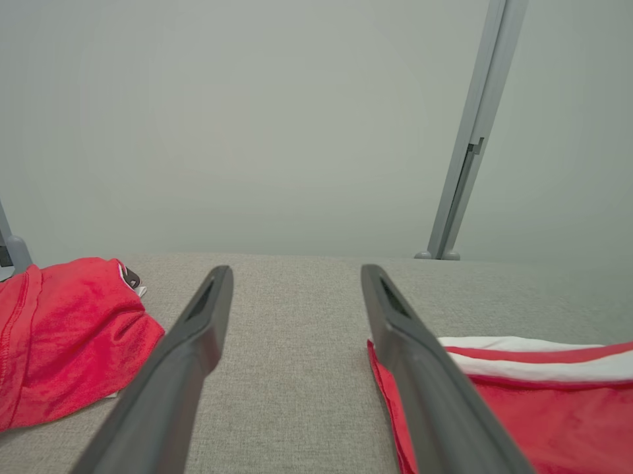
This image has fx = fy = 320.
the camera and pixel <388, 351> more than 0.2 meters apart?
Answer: Nope.
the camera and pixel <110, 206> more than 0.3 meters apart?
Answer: Yep.
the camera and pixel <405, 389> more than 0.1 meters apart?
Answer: Nope.
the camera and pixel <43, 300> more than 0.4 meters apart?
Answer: Nope.
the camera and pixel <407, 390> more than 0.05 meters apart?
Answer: Yep.
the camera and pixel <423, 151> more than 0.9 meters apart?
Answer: Nope.
